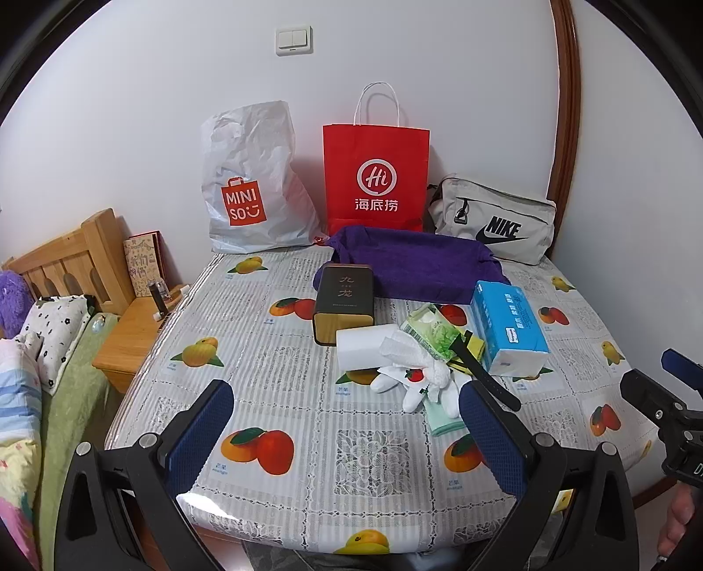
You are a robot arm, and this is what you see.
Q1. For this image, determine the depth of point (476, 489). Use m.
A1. 0.212 m

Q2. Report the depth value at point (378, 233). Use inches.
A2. 23.7 in

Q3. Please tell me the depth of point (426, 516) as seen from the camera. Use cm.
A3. 19.6 cm

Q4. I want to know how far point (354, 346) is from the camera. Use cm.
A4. 31.3 cm

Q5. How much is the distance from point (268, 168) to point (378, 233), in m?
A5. 0.285 m

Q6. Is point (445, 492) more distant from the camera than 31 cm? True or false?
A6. false

